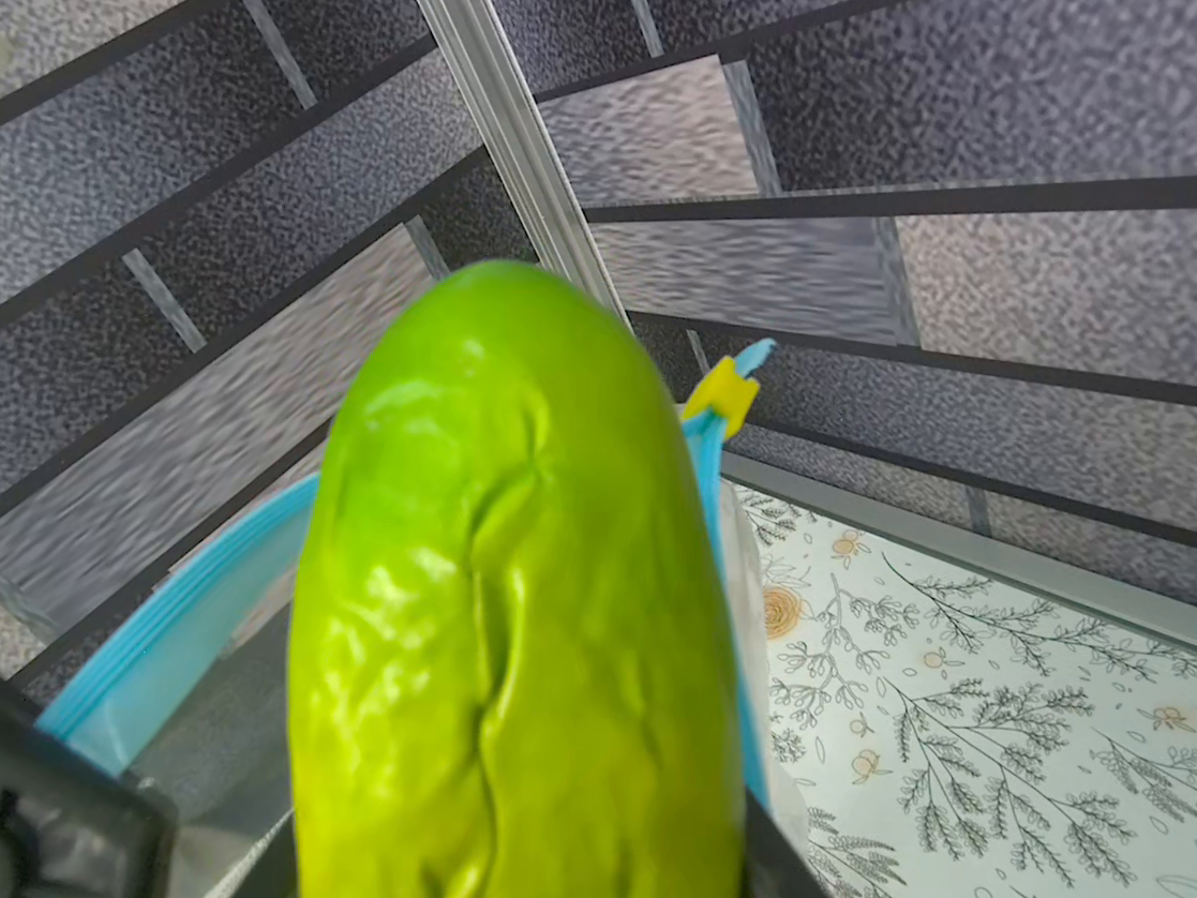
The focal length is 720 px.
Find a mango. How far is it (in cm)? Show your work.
Pixel: (513, 649)
Edges: (289, 652), (732, 652)
Size in pixels = 732 - 289 = 443 px
True size: about 4.5 cm
Depth = focal length * true size / size in pixels = 720 * 4.5 / 443 = 7.3 cm
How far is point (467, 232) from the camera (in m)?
0.581
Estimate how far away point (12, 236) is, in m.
0.418
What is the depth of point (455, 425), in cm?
7.2
